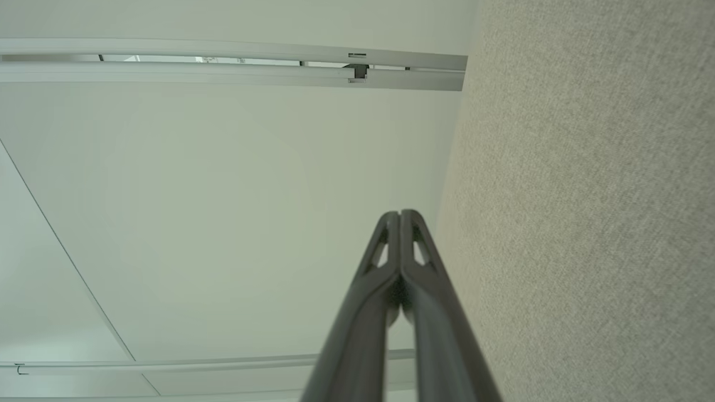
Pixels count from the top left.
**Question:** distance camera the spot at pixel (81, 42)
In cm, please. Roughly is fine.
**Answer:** 62 cm

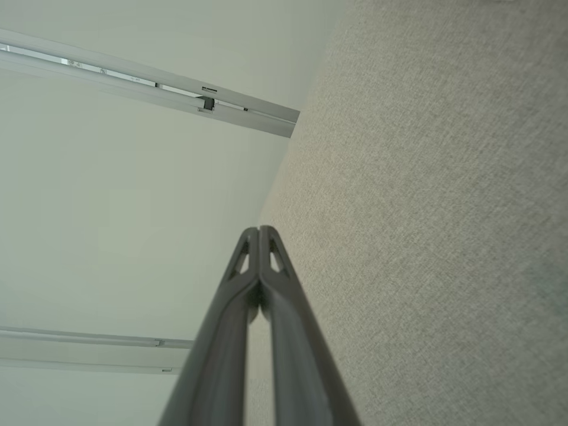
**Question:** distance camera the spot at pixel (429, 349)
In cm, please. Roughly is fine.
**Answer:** 17 cm

